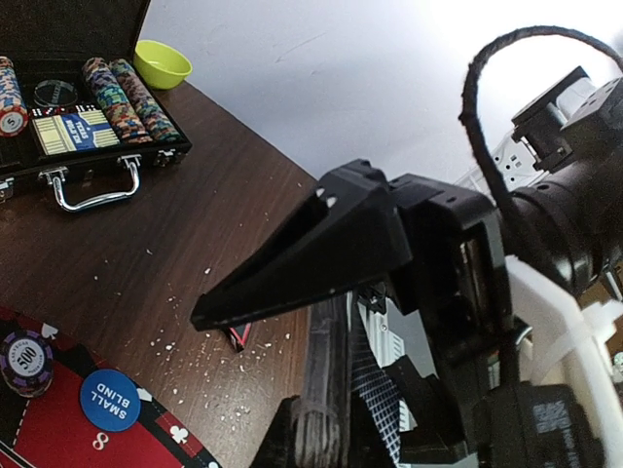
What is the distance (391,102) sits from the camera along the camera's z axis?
1.978 feet

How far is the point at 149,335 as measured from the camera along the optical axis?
0.828 feet

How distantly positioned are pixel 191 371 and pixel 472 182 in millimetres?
458

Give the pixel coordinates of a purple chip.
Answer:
[24,356]

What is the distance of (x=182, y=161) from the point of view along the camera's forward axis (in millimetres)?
415

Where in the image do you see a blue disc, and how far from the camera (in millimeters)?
[109,400], 190 millimeters

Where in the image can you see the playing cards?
(378, 390)

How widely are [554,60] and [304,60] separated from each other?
0.53 metres

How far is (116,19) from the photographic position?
341 mm

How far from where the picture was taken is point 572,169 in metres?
0.13

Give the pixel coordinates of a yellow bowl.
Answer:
[163,61]

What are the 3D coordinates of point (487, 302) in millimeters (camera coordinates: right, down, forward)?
(54, 19, 96)

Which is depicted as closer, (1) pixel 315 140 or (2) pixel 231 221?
(2) pixel 231 221

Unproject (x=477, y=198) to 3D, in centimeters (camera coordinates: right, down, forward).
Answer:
(4.6, -1.3, 8.8)

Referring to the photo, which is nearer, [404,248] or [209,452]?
[404,248]

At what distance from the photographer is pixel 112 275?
25.8cm

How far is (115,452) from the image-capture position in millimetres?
171

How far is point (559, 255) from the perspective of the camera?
104 mm

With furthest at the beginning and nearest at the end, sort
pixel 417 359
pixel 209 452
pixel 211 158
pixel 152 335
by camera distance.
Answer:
pixel 417 359, pixel 211 158, pixel 152 335, pixel 209 452

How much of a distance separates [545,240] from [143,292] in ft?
1.00

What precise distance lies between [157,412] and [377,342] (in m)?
0.33
